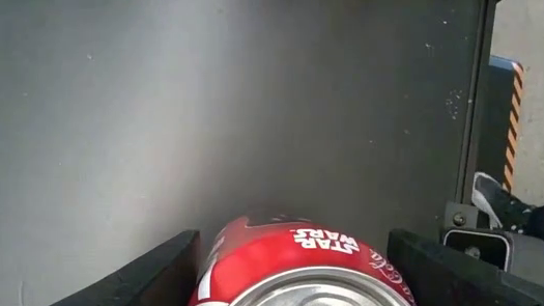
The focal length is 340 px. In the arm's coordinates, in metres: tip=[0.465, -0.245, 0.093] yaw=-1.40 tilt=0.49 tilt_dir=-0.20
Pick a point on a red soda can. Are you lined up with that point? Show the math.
Red soda can: at (292, 259)
Where the gripper would land: (294, 247)
Offset right in the picture ~ -0.011 m
Offset up in the picture ~ 0.000 m
Picture right, in the arm's axes = (cos(yaw), sin(yaw)) = (cos(-1.40), sin(-1.40)) = (0.170, -0.985)
Picture up, in the arm's axes = (-sin(yaw), cos(yaw)) = (0.985, 0.170)
Move = offset right * picture right + offset up * picture up = -0.011 * (0.170, -0.985) + 0.000 * (0.985, 0.170) = (-0.002, 0.011) m
Target = tip + move = (0.465, -0.245) + (-0.002, 0.011) = (0.463, -0.234) m
Distance to move = sqrt((-0.002)**2 + 0.011**2) = 0.011 m
Lined up (within 0.02 m)? 0.011 < 0.02, so yes
